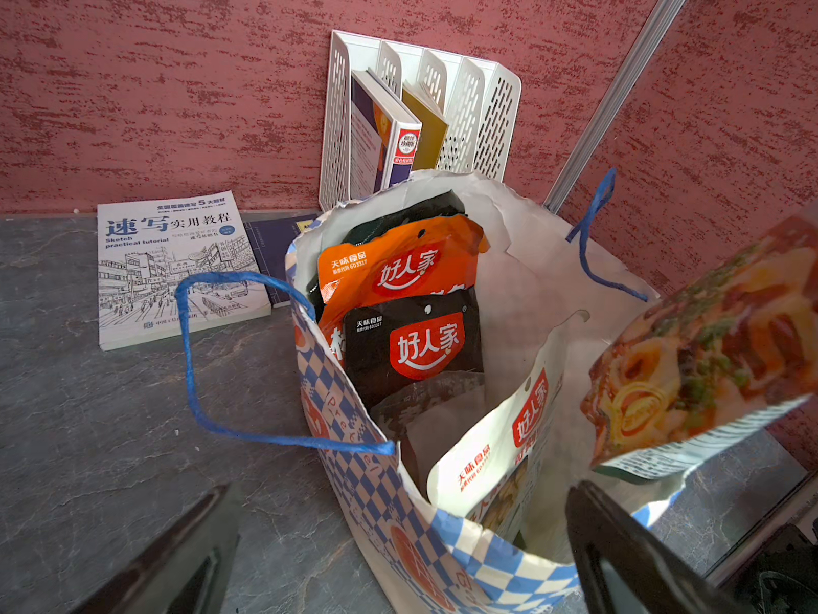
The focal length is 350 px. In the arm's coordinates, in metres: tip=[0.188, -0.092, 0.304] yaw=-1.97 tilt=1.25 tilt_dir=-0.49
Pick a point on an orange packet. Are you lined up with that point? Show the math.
Orange packet: pixel (423, 259)
Where the gripper would land if lowered vertically: (320, 612)
Error right in the picture ≈ 0.041 m
Error up in the picture ≈ 0.214 m
Picture right, in the arm's axes = (cos(yaw), sin(yaw)) = (cos(-1.97), sin(-1.97)) = (-0.389, -0.921)
Picture up, in the arm's axes = (-sin(yaw), cos(yaw)) = (0.921, -0.389)
Move = error right × picture right + error up × picture up = 0.041 × (-0.389, -0.921) + 0.214 × (0.921, -0.389) = (0.181, -0.121) m
Target = tip + move = (0.188, -0.092) + (0.181, -0.121) = (0.369, -0.213) m
Length of the move = √(0.181² + (-0.121)²) = 0.218 m
Lined up (within 0.02 m)? 0.218 ≥ 0.02, so no
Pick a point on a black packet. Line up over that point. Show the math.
Black packet: pixel (443, 205)
Where the gripper would land if lowered vertically: (320, 612)
Error right in the picture ≈ 0.052 m
Error up in the picture ≈ 0.250 m
Picture right, in the arm's axes = (cos(yaw), sin(yaw)) = (cos(-1.97), sin(-1.97)) = (-0.389, -0.921)
Picture up, in the arm's axes = (-sin(yaw), cos(yaw)) = (0.921, -0.389)
Move = error right × picture right + error up × picture up = 0.052 × (-0.389, -0.921) + 0.250 × (0.921, -0.389) = (0.210, -0.145) m
Target = tip + move = (0.188, -0.092) + (0.210, -0.145) = (0.398, -0.237) m
Length of the move = √(0.210² + (-0.145)²) = 0.255 m
Lined up already (within 0.02 m)? 0.255 ≥ 0.02, so no
